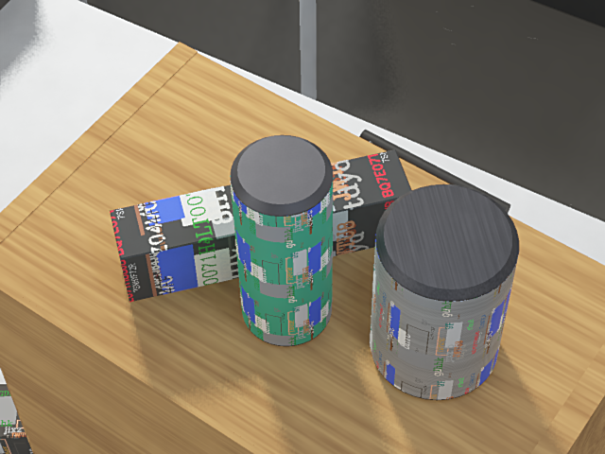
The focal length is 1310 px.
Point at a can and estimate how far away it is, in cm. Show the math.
Location: (284, 237)
Endpoints: (235, 240), (332, 240)
Span in pixels = 332 - 235 = 97 px
Physical span: about 5.1 cm
Distance from the camera = focal length * physical span / span in pixels = 1310 * 5.1 / 97 = 68.9 cm
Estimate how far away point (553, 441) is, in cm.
72.6
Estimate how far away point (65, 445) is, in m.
0.939
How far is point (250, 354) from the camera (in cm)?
76.2
